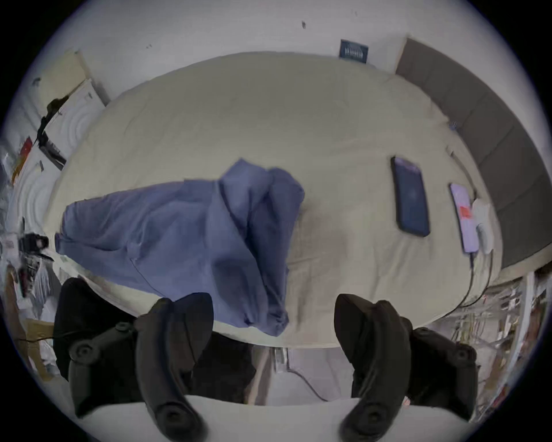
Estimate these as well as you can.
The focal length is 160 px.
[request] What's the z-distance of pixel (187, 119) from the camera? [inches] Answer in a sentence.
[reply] Along the camera's viewing axis, pixel (187, 119) is 11.3 in out.
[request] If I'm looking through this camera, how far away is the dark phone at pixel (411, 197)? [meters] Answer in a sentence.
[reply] From the viewpoint of this photo, the dark phone at pixel (411, 197) is 0.218 m away.
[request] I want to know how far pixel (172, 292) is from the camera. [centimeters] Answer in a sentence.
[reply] The range from the camera to pixel (172, 292) is 18.5 cm.
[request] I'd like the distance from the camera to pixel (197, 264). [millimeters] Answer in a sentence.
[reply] The distance between the lens and pixel (197, 264) is 191 mm.
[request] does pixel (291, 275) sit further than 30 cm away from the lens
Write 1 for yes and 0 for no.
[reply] 0
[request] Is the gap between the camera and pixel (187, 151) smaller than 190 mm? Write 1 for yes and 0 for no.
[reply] 0
